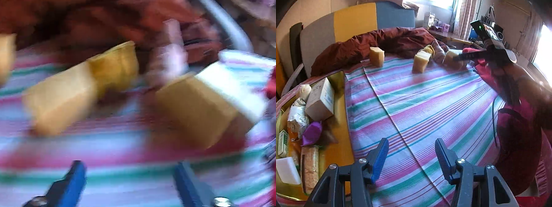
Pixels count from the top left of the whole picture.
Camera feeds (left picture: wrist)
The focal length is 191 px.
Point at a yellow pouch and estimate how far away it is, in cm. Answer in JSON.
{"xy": [115, 69], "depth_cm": 21.6}
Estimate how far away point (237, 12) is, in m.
0.62
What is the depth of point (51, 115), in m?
0.17
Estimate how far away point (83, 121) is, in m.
0.23
